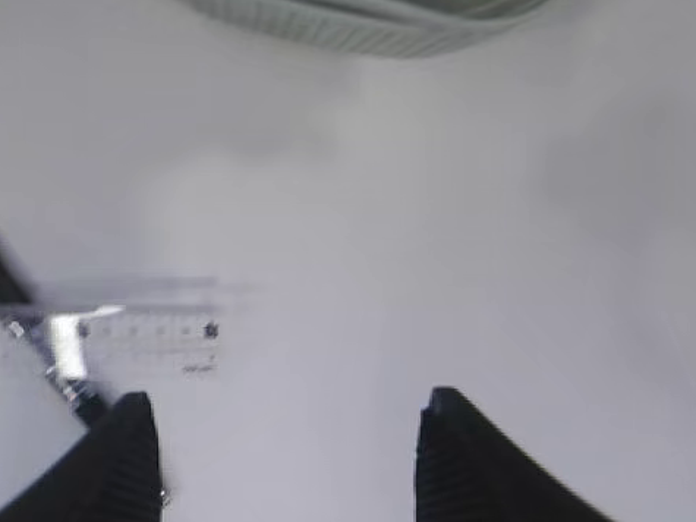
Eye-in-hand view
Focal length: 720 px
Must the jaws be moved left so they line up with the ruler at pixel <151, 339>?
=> yes
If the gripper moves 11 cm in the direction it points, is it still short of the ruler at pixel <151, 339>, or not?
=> yes
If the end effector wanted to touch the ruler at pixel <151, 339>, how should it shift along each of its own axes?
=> 5.1 cm left; 7.6 cm down; 15.3 cm forward
